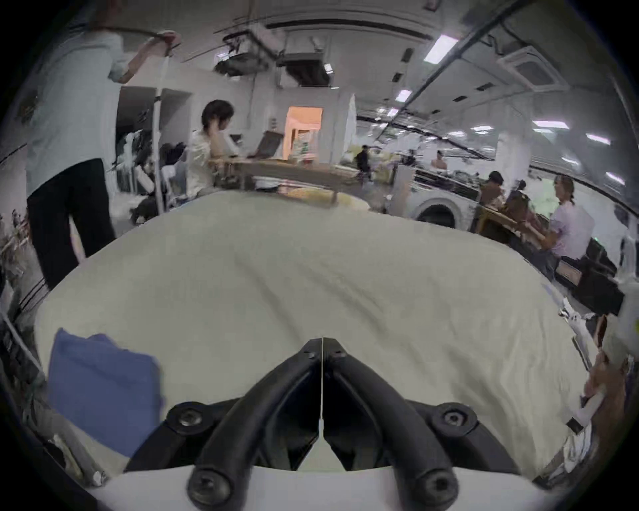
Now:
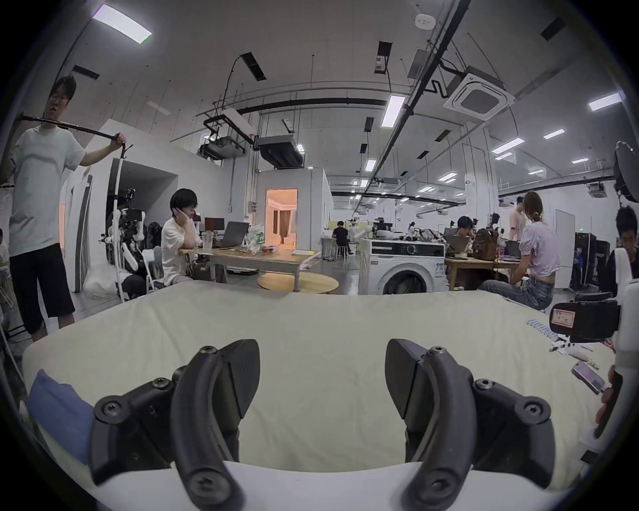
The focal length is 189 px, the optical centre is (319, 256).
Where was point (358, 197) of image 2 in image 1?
[384, 125]
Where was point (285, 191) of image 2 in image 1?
[309, 109]
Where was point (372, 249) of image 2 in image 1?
[415, 176]
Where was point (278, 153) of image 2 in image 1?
[304, 69]
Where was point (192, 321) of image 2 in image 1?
[248, 226]
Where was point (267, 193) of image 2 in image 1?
[289, 110]
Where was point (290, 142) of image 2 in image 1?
[319, 60]
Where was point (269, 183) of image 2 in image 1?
[292, 100]
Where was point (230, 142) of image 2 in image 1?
[252, 58]
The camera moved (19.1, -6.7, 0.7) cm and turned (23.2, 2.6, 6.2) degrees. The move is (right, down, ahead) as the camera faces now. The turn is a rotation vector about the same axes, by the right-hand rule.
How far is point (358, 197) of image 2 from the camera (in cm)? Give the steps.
In image 1: (384, 125)
Lens distortion: too large to triangulate
Depth ~ 765.6 cm
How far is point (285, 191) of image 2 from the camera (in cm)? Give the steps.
In image 1: (309, 109)
Lens distortion: too large to triangulate
Depth ~ 629.2 cm
